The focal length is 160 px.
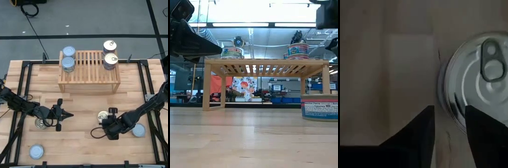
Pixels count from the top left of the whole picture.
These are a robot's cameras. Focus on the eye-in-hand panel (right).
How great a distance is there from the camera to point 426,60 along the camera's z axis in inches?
6.01

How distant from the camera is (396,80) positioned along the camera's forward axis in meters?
0.149

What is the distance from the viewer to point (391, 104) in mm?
149

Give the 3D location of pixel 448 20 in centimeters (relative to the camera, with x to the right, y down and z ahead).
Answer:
(2.4, -6.2, 15.5)

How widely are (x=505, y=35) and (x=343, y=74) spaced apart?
13.5cm

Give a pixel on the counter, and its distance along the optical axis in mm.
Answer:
(375,67), 146 mm

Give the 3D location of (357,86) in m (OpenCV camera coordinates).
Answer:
(-0.057, 0.002, 0.145)

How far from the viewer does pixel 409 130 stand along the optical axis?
0.226ft

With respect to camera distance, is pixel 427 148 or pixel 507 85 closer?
pixel 427 148

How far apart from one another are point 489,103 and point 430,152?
64 mm

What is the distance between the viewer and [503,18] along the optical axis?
163mm

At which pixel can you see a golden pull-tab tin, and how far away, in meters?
(493, 82), 0.118 meters

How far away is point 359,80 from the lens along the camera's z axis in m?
0.145

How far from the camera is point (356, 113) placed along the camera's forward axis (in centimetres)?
14.5

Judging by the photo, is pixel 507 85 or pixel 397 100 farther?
pixel 397 100

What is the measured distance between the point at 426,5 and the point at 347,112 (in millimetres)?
119

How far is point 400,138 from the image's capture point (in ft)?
0.206

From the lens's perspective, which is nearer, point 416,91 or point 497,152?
point 497,152

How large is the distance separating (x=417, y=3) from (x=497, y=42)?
0.082 meters
